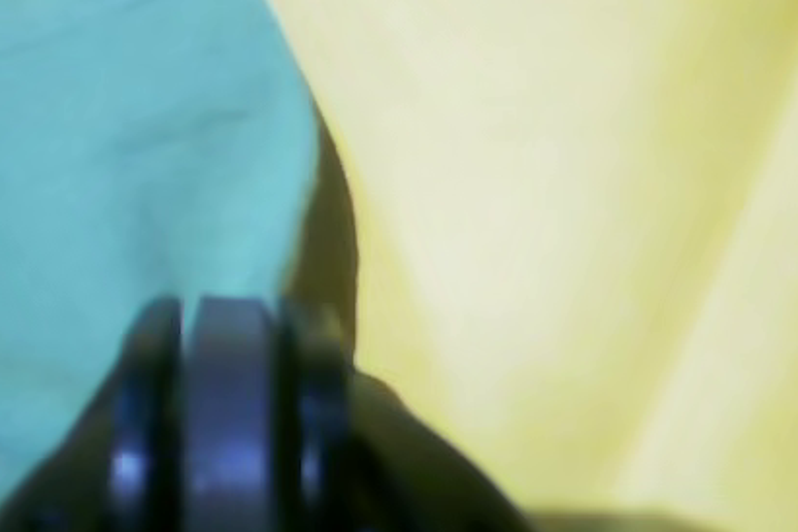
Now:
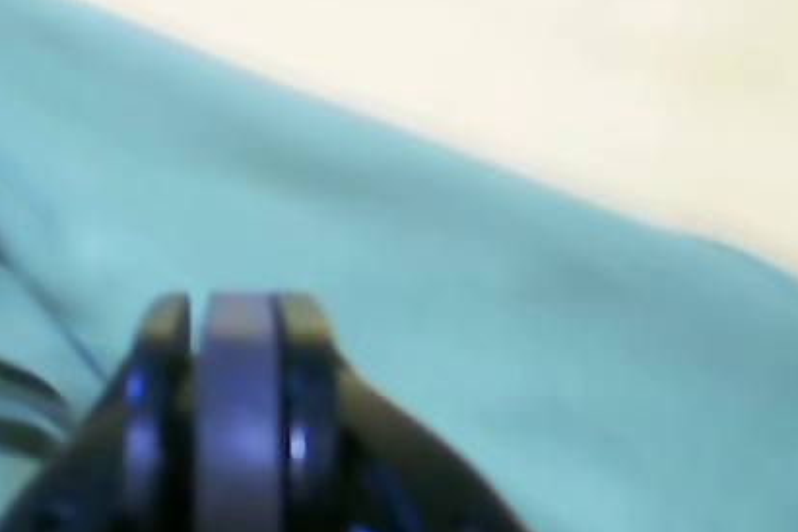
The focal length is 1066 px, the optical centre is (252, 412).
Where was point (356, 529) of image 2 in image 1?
on the gripper
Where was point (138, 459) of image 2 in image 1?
on the gripper
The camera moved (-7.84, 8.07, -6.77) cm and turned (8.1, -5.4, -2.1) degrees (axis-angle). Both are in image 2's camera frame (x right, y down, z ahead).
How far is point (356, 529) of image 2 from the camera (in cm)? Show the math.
Same point in image 1: it moves with the camera, so can't triangulate
Estimated depth ≈ 9.7 cm
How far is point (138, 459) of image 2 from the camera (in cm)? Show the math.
Same point in image 1: it moves with the camera, so can't triangulate
Estimated depth ≈ 9.4 cm
